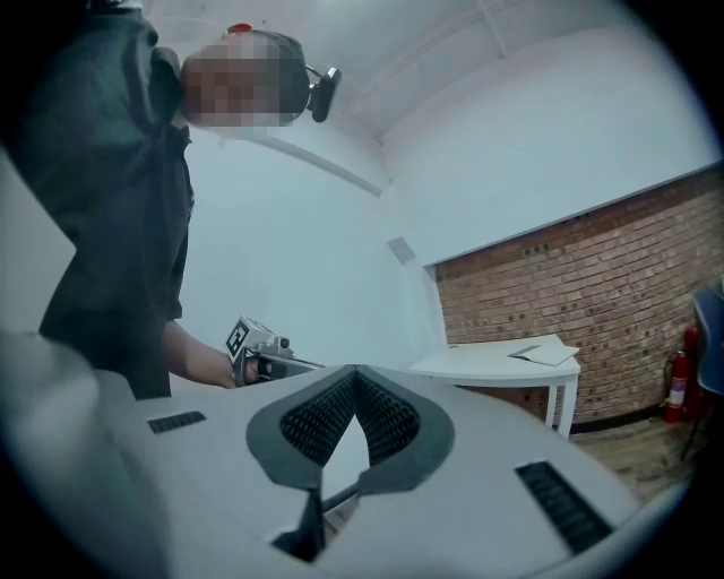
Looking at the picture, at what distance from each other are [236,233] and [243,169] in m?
0.412

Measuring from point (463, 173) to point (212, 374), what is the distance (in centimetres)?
170.9

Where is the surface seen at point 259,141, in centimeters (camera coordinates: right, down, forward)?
(-62.7, -91.5, 80.1)

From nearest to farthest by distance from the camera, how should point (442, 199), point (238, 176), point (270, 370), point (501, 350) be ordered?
point (270, 370) → point (238, 176) → point (501, 350) → point (442, 199)

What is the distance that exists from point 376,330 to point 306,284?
529 mm

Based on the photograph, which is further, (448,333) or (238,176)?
(448,333)

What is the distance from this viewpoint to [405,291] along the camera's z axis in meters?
1.374

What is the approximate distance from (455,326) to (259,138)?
1.921m

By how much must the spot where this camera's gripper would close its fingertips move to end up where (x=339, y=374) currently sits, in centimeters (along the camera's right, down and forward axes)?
(-0.5, 0.0, -1.0)

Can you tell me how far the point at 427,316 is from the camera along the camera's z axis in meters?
1.229

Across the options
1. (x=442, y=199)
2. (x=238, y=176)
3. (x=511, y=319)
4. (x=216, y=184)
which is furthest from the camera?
(x=442, y=199)

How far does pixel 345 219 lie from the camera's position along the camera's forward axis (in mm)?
1130

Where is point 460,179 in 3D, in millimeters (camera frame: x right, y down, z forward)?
(788, -831, 1086)

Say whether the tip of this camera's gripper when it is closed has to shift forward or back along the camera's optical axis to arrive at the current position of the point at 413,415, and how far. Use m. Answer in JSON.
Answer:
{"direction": "back", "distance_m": 0.045}

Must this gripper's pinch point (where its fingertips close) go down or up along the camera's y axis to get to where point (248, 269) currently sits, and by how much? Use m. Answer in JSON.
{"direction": "up", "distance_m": 0.128}

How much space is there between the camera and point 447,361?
35.91 inches

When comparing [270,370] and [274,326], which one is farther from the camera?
[274,326]

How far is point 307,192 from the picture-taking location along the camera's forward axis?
0.970 m

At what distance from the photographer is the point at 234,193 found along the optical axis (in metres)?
0.683

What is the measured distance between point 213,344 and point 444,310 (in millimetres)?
1504

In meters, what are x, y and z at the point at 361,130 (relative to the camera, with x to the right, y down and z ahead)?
(0.029, -1.812, 1.586)

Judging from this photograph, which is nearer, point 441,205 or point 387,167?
point 441,205

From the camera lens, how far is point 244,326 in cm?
26.2

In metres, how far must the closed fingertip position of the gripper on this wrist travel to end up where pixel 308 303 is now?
0.767

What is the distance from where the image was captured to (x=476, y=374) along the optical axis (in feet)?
2.077

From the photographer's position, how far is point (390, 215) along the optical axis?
1.429 meters

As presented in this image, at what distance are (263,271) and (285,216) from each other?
33.9 cm
